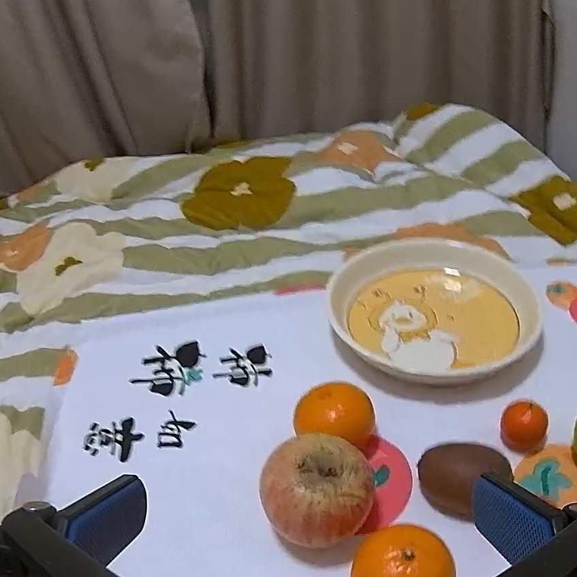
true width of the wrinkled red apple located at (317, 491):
6.9 centimetres
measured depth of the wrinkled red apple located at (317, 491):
28.5 centimetres
